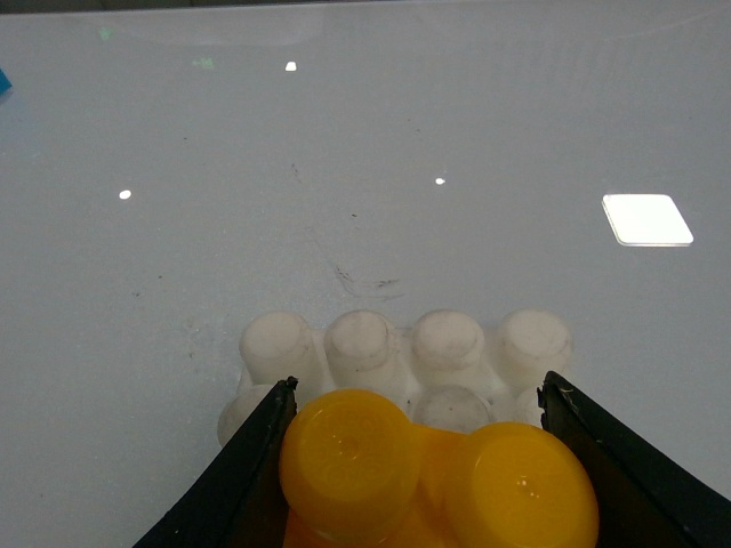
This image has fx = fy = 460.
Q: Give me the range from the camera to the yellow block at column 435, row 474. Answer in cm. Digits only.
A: 8.0
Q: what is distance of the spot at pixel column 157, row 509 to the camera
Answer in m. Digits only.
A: 0.157
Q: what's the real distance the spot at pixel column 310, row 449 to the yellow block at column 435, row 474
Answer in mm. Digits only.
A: 23
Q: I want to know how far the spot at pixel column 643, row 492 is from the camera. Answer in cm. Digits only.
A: 6.6
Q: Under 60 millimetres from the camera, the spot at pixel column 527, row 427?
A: nope
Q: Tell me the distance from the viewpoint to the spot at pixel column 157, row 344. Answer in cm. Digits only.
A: 20.5
